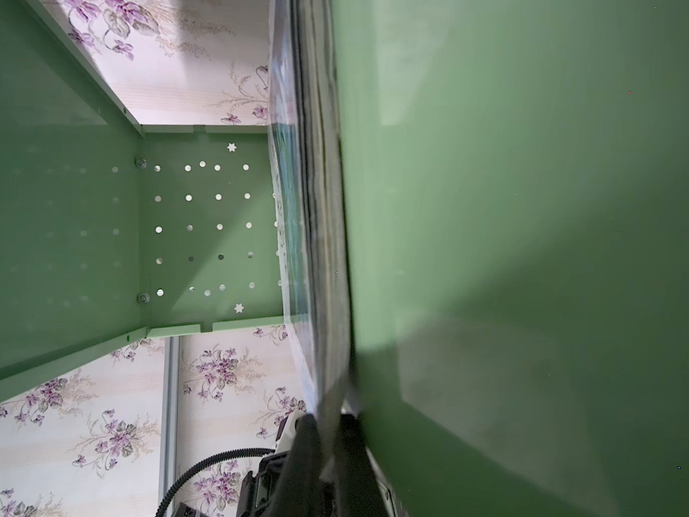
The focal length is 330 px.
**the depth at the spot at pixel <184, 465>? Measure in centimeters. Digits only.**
74.0

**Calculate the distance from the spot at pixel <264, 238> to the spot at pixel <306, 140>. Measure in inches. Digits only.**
11.0

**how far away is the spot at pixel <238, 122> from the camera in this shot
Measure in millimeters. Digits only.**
441

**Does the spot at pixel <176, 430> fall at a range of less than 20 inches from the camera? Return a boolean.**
False

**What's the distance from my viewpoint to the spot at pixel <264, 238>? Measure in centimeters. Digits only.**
35.4

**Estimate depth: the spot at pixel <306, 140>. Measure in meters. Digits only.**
0.086

